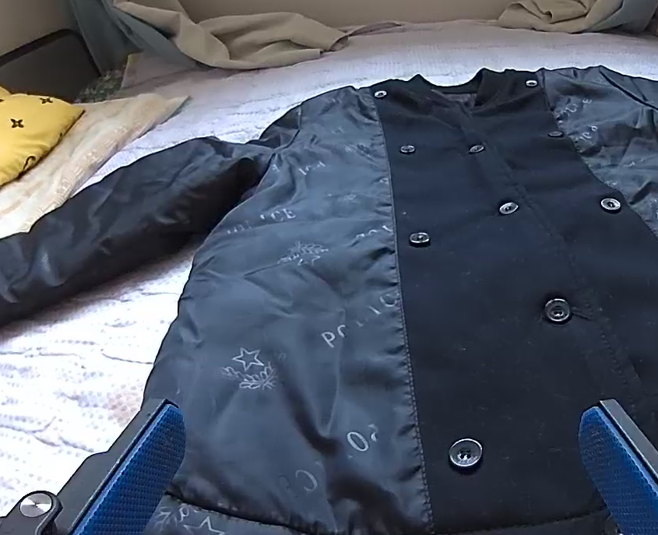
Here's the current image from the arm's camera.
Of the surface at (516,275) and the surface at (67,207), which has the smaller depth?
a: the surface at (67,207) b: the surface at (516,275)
b
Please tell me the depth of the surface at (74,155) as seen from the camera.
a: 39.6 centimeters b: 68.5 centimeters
b
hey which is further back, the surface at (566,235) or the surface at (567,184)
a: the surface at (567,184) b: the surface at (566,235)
a
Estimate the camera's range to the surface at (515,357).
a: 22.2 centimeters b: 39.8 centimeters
a
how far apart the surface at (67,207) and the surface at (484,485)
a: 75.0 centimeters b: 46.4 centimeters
b
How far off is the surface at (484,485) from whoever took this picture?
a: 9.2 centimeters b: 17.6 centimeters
b
